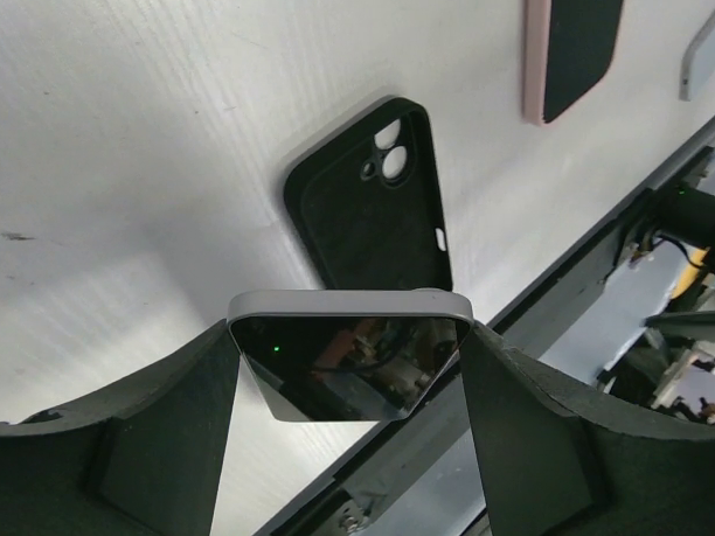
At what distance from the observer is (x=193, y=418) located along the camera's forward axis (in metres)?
0.102

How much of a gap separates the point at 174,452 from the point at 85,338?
0.306ft

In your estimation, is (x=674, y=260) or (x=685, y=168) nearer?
(x=685, y=168)

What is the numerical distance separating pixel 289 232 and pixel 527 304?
0.320 m

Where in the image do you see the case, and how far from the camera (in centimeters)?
(372,194), 21.7 centimeters

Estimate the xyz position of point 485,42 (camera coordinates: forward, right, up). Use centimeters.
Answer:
(21.9, 6.1, 10.7)

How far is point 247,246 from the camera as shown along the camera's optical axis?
0.619 feet

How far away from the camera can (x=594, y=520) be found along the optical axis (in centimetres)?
6.6

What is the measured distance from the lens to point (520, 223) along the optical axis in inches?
13.57

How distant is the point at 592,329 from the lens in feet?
2.238

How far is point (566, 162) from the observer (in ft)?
1.125

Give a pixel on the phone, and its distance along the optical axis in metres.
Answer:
(348, 357), 0.141 metres

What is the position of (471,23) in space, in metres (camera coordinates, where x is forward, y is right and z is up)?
(0.207, 0.051, 0.110)

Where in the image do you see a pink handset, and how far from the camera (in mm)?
(575, 49), 254 mm

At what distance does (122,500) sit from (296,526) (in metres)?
0.332

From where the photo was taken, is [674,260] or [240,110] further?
[674,260]

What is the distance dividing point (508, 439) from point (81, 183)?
0.137 metres

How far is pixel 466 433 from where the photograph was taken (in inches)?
20.68

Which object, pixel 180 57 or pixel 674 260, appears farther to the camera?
pixel 674 260

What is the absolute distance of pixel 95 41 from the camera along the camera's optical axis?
121 millimetres
